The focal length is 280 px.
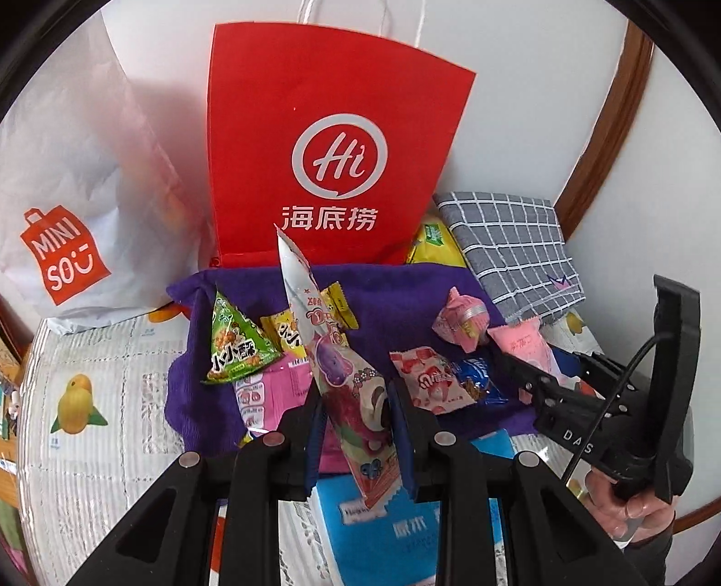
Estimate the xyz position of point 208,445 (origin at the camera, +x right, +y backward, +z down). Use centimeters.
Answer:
(-10.8, -15.5, 10.5)

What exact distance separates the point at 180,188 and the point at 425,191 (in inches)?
10.04

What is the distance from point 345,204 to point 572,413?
25.0 centimetres

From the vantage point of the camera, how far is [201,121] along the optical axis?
0.778ft

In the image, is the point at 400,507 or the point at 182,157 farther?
the point at 182,157

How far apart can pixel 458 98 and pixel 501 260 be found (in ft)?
0.820

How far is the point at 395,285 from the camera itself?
13.05 inches

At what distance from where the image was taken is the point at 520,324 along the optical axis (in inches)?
8.03

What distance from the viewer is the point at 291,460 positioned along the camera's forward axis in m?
0.068

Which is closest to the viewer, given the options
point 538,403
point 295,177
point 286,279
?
point 286,279

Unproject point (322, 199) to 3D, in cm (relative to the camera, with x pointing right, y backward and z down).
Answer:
(-3.5, -25.1, -8.8)

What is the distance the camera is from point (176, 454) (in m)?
0.160

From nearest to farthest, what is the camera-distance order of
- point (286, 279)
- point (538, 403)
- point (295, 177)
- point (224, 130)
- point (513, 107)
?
1. point (286, 279)
2. point (538, 403)
3. point (224, 130)
4. point (295, 177)
5. point (513, 107)

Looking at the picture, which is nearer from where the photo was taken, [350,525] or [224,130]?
[350,525]

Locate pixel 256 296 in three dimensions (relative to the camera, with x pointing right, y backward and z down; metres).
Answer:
(-0.108, -0.278, 0.003)

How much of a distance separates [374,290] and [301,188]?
14.5 centimetres

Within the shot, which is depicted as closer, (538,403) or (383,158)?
(538,403)

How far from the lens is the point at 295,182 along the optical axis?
23.0 centimetres

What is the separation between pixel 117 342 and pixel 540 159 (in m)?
0.721

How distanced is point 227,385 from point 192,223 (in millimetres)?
168

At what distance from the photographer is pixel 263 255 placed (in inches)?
10.99

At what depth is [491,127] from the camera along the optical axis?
0.357 metres

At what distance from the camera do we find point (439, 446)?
7.0 centimetres
